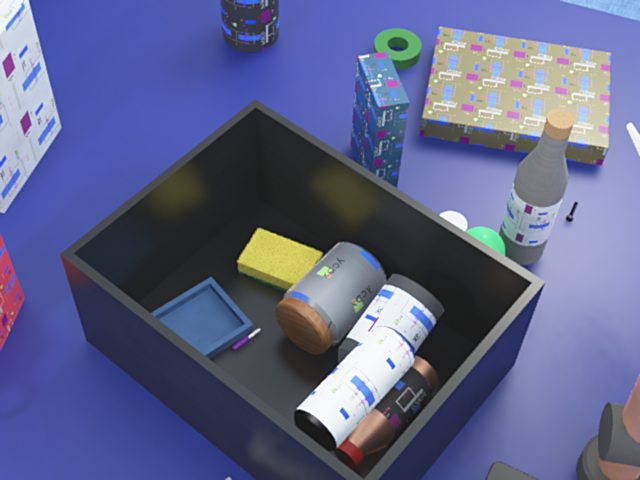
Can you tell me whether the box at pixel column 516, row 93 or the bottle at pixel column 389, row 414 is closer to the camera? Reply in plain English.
Should be the bottle.

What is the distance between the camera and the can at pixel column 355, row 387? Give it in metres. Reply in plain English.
About 0.9 meters from the camera.

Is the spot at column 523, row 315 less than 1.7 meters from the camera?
yes

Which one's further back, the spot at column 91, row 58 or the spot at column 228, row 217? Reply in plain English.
The spot at column 91, row 58 is the more distant one.

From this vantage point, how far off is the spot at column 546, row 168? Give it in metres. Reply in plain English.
1.1 meters.

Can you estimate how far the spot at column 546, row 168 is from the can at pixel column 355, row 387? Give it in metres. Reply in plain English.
I get 0.4 meters.

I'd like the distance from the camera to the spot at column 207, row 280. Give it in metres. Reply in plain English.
The depth is 1.2 meters.

